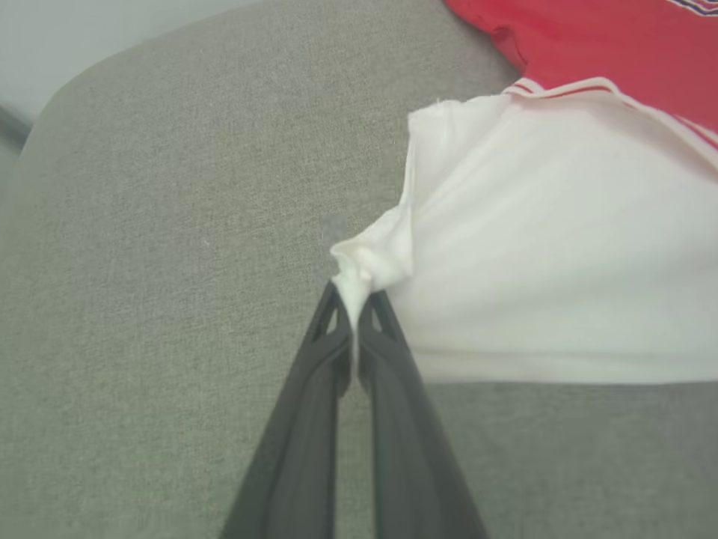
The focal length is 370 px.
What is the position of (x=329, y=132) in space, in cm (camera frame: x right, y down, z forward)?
(-1.8, -8.5, 22.5)

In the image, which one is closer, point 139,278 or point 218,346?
point 218,346

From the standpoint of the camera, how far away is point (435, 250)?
148mm

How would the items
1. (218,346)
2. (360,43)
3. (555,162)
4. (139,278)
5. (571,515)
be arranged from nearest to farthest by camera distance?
(571,515) → (555,162) → (218,346) → (139,278) → (360,43)

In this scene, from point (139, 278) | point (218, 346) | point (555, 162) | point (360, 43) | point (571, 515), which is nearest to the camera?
point (571, 515)

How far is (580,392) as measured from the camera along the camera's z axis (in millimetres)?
149

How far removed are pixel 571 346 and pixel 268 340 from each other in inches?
5.30

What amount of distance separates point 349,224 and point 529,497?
0.476ft

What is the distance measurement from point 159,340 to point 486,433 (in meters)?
0.167

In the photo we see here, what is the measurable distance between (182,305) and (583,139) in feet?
0.721

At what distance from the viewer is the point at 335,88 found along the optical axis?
0.790 feet

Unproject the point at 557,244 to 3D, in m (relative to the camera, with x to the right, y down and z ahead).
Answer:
(0.082, -0.010, 0.148)

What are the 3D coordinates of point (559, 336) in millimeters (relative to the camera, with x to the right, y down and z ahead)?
(80, 27, 143)

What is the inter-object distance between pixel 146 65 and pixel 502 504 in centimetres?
40.7

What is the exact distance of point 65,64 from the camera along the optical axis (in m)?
0.533

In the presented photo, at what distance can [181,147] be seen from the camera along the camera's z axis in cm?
25.2

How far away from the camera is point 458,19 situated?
246 mm

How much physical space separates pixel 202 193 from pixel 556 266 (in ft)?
0.660

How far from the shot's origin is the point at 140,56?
0.331m

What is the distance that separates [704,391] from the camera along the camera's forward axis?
0.141m

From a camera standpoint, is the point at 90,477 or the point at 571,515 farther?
the point at 90,477

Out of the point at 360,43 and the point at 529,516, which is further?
the point at 360,43

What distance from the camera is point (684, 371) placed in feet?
0.461
